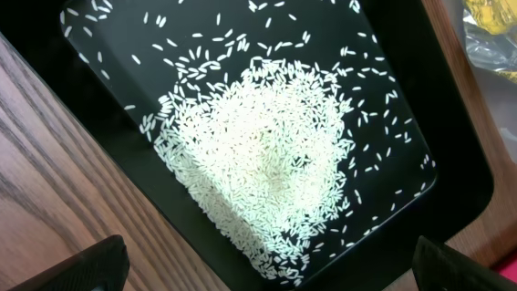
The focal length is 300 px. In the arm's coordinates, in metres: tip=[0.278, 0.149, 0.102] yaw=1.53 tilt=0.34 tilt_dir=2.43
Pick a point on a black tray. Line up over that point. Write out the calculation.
Black tray: at (24, 8)
Spot straight below the gripper: (236, 166)
Offset right in the image ≈ -0.104 m
Offset up in the image ≈ 0.088 m
Image right, in the arm's axes = (cos(yaw), sin(yaw)) = (cos(1.53), sin(1.53)) = (0.041, 0.999)
Image up, in the arm's axes = (-sin(yaw), cos(yaw)) = (-0.999, 0.041)
Move = offset right × image right + offset up × image up = -0.104 × (0.041, 0.999) + 0.088 × (-0.999, 0.041) = (-0.092, -0.100) m
Goal = tip + move = (0.278, 0.149) + (-0.092, -0.100) = (0.186, 0.049) m
Length of the move = √((-0.092)² + (-0.100)²) = 0.136 m
Lined up before moving (within 0.02 m)? 0.136 ≥ 0.02, so no
